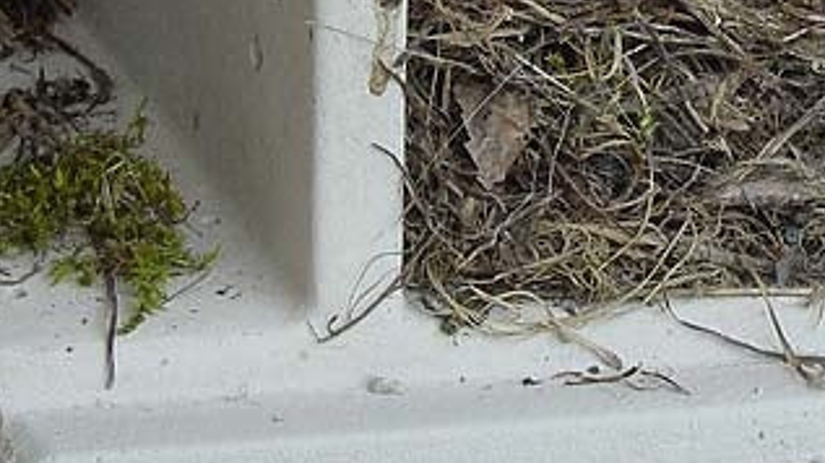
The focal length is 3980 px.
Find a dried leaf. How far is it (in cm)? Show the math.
Position in the image: (493, 128)
Opposite edges: (480, 81), (500, 183)
Size in the image = √((500 - 480)² + (183 - 81)²) = 104 px
Actual size ≈ 2.9 cm
Distance = focal length × actual size / size in the image = 3980 × 2.9 / 104 = 111.0 cm
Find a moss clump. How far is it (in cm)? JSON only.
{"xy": [92, 217], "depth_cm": 113.1}
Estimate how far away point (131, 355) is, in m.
1.071
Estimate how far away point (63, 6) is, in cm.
130.3
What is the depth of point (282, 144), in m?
1.097
